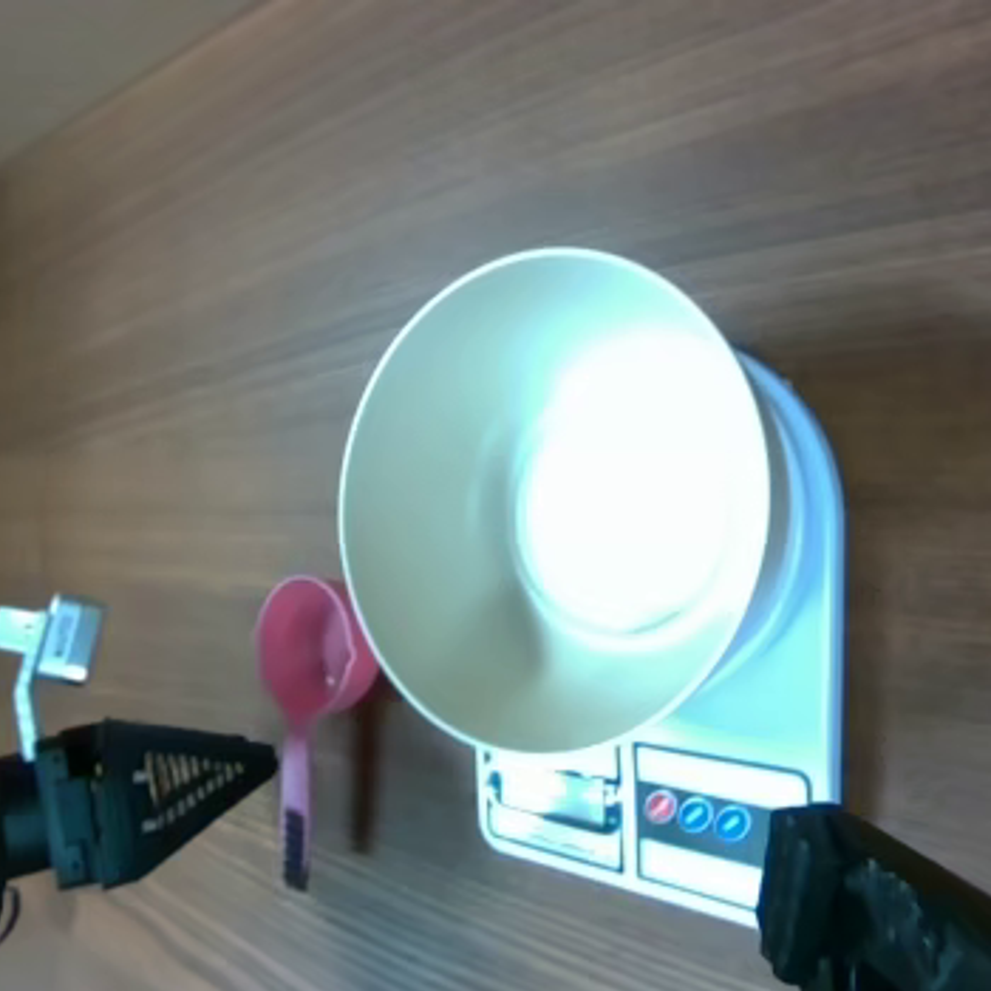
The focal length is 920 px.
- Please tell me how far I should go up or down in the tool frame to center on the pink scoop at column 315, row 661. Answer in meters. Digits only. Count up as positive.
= -0.206
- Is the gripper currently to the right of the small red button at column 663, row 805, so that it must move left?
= No.
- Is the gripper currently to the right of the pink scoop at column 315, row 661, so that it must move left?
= Yes.
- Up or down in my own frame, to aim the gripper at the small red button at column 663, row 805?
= down
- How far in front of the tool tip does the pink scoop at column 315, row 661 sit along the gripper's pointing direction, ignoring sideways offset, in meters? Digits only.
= 0.340
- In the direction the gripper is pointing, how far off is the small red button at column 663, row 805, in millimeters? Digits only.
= 200
